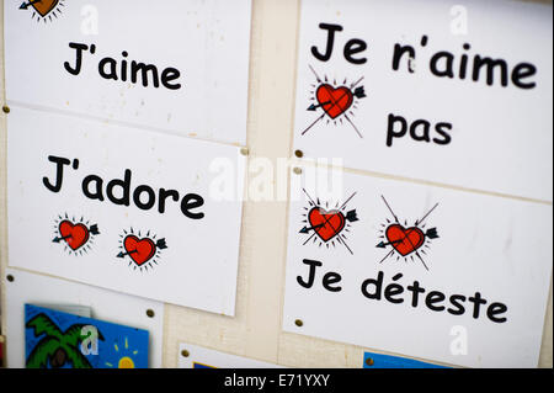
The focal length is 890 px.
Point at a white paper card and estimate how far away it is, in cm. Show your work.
Location: (123, 208)
Opposite edges: (8, 162), (236, 255)
Size in pixels = sqrt((236 - 8)^2 + (255 - 162)^2) = 246 px
Physical size: about 30.0 cm
Depth = focal length * physical size / size in pixels = 890 * 30.0 / 246 = 108.5 cm
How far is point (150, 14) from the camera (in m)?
1.007
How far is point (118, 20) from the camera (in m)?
1.018
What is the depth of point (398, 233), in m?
0.996
